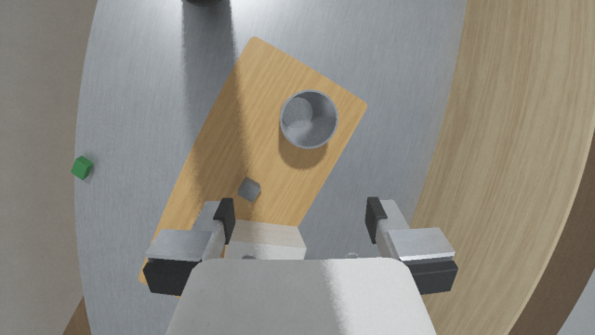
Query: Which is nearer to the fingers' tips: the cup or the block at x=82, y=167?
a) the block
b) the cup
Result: b)
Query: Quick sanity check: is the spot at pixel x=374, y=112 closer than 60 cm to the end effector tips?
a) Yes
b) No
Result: a)
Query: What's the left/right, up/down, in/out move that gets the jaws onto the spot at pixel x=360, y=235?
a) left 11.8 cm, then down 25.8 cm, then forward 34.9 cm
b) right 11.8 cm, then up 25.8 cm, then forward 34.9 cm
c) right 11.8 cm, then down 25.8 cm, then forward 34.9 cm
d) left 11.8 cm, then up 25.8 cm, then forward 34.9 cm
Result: c)
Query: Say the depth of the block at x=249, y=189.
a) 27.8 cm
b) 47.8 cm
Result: b)
